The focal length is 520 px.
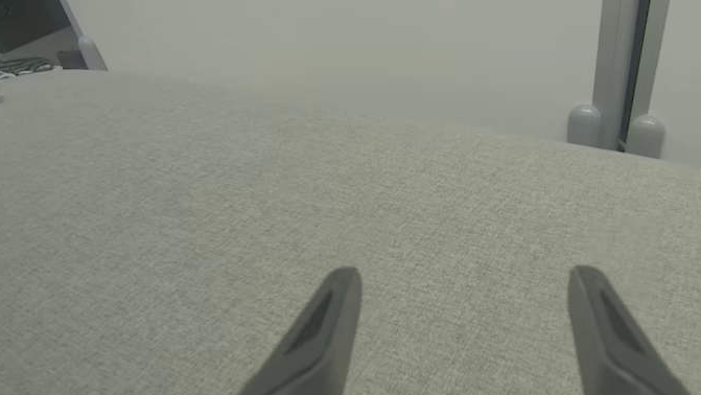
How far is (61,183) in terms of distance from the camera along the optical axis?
1.077ft

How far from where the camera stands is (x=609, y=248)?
0.202 m

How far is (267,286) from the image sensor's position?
21.7 cm

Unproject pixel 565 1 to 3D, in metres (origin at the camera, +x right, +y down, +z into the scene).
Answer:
(0.228, -0.211, 0.533)

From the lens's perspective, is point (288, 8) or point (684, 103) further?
point (288, 8)

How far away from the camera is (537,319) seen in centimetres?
17.6

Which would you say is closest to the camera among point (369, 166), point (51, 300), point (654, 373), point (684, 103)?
point (654, 373)

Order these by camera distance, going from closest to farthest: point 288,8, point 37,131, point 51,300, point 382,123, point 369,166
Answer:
point 51,300 → point 369,166 → point 382,123 → point 37,131 → point 288,8

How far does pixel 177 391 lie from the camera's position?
182 mm

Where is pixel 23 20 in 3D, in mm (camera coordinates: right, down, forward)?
(-1179, -643, 2172)

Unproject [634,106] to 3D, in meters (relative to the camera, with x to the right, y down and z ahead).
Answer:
(0.318, -0.106, 0.543)

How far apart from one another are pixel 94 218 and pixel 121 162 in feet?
0.201

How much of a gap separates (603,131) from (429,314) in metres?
0.499

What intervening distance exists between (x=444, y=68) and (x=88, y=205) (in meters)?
0.484

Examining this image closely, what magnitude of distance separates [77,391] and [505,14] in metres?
0.549

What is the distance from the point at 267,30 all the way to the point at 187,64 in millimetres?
232

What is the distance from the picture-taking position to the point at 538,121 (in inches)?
24.74

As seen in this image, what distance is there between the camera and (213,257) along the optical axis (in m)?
0.240

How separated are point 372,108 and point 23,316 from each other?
606 millimetres

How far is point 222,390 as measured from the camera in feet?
0.583

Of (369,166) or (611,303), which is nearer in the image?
(611,303)

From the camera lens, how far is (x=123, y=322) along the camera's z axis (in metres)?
0.215

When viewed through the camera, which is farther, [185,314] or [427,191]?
[427,191]
